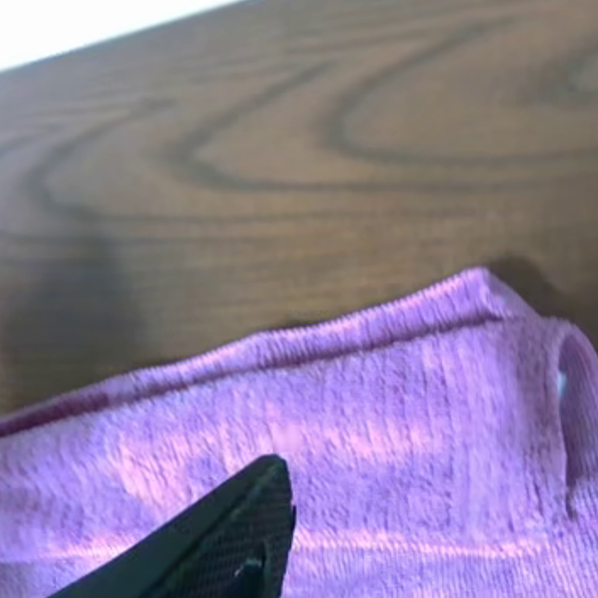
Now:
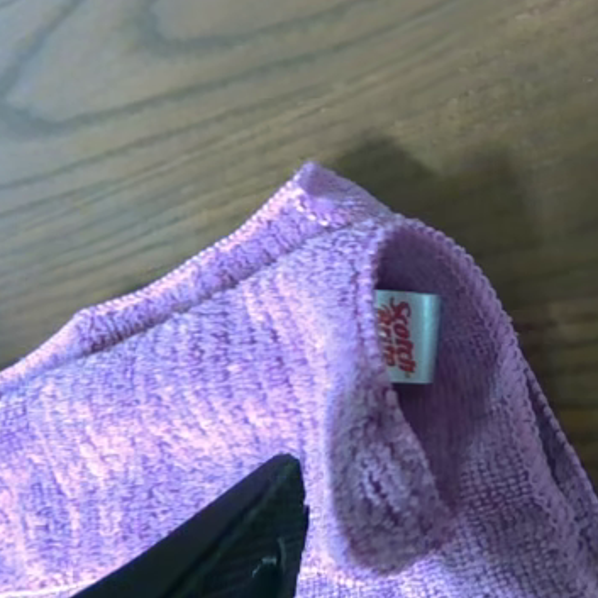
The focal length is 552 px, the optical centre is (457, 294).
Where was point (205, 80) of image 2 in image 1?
[381, 182]
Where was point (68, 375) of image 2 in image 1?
[261, 380]
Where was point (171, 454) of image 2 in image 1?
[333, 453]
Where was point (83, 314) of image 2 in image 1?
[260, 335]
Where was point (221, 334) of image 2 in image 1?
[399, 372]
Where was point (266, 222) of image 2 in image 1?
[429, 298]
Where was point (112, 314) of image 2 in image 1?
[283, 340]
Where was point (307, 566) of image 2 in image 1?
[436, 553]
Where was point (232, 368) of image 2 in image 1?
[407, 397]
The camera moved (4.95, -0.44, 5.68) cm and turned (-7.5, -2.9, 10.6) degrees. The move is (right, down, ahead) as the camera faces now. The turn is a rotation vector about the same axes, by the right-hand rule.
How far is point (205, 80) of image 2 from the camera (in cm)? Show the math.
In image 1: (381, 182)
Lens distortion: small
Without the rotation = (381, 182) rotated by (7.5, 2.9, -10.6) degrees = (380, 120)
Shift in x = 380 - 205 = 175 px
Pixels from centre = 380 - 457 = -77 px
Depth = (focal length * move right - pixels from centre * move ahead) / shift = (552 * 4.95 - (-77) * 5.68) / 175 = (2732.4 - (-437.36)) / 175 = 3169.76 / 175 = 18.1 cm
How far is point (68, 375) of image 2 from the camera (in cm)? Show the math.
In image 1: (261, 380)
Lens distortion: small
Without the rotation = (261, 380) rotated by (7.5, 2.9, -10.6) degrees = (306, 338)
Shift in x = 306 - 68 = 238 px
Pixels from centre = 306 - 457 = -151 px
Depth = (focal length * move right - pixels from centre * move ahead) / shift = (552 * 4.95 - (-151) * 5.68) / 238 = (2732.4 - (-857.68)) / 238 = 3590.08 / 238 = 15.1 cm
